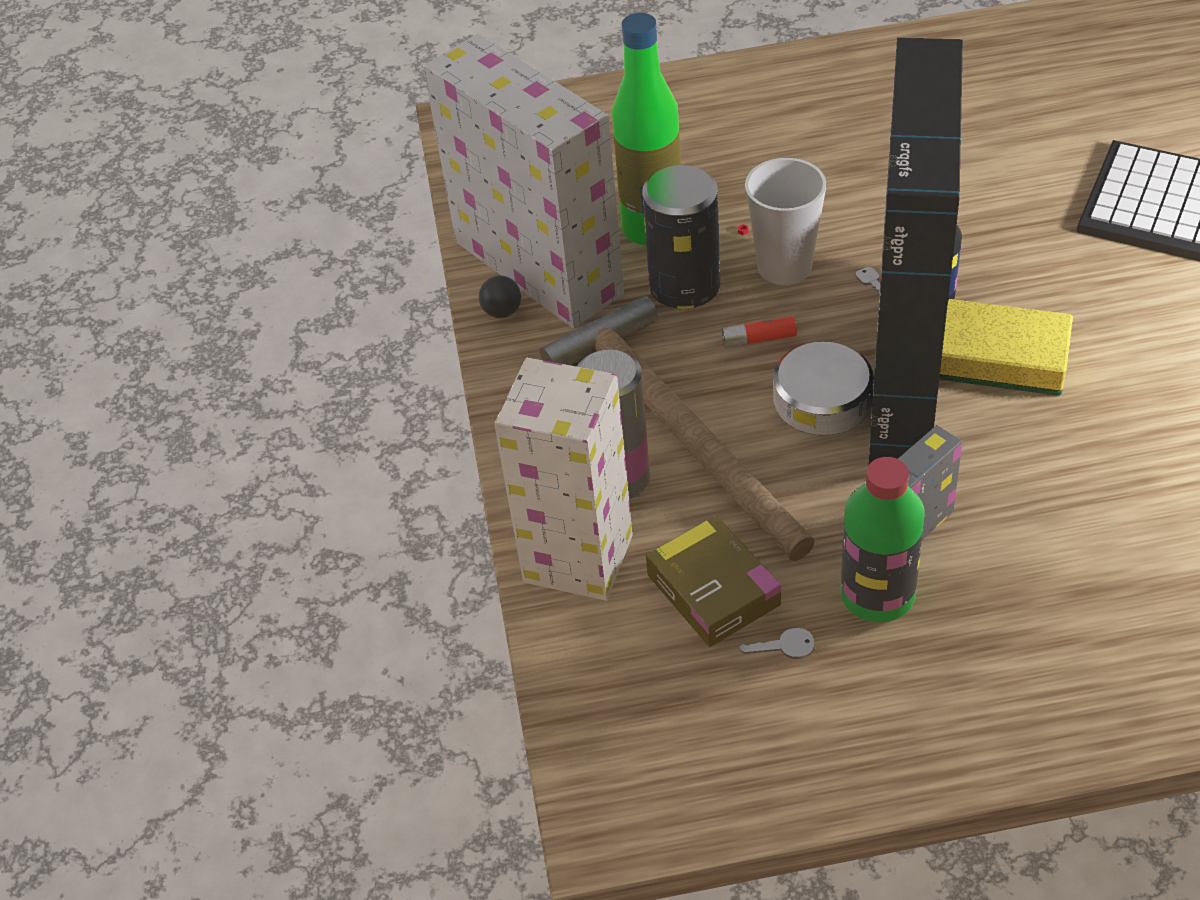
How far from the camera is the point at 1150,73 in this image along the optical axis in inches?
68.20

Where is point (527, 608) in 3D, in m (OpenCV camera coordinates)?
(-0.058, 0.126, 1.350)

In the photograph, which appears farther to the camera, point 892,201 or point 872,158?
point 872,158

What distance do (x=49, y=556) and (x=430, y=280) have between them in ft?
2.321

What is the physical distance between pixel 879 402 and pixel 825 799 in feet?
1.074

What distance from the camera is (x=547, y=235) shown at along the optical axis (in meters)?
1.487

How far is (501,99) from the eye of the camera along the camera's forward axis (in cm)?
144.4

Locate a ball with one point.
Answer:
(500, 296)

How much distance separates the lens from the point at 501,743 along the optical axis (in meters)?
2.072

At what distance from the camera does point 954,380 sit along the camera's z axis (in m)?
1.473

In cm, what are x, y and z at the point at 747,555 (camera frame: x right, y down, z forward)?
(11.6, 8.3, 133.3)

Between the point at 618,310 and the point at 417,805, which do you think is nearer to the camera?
the point at 618,310

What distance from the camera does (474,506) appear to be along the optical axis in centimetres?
232.2

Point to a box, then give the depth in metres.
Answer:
[917, 241], 1.226 metres

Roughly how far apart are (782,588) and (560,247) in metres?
0.364

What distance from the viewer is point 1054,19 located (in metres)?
1.804

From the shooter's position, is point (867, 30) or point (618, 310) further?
point (867, 30)

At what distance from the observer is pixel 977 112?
5.618ft

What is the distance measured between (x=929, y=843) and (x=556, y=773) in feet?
0.899
